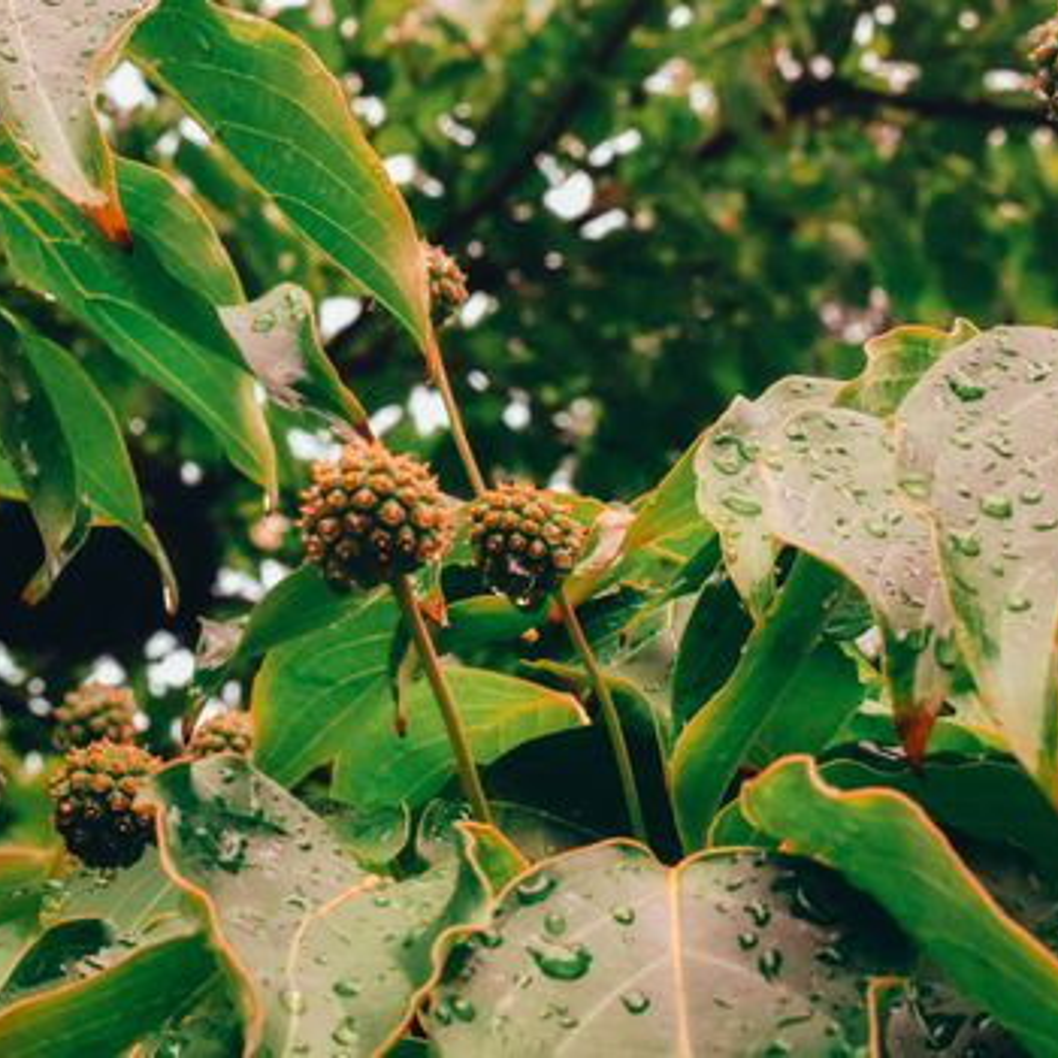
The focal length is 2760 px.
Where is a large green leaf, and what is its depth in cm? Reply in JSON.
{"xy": [1050, 494], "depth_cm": 32.0}
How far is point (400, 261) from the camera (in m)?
0.399
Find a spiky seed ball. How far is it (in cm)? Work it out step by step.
Position in the image: (373, 518)
Endpoints: (303, 533), (445, 500)
Size in pixels = √((445 - 303)² + (533 - 500)²) = 146 px
Actual size ≈ 2.0 cm
Depth = focal length × actual size / size in pixels = 2760 × 2.0 / 146 = 37.8 cm
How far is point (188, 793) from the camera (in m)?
0.347
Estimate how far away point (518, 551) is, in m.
0.389
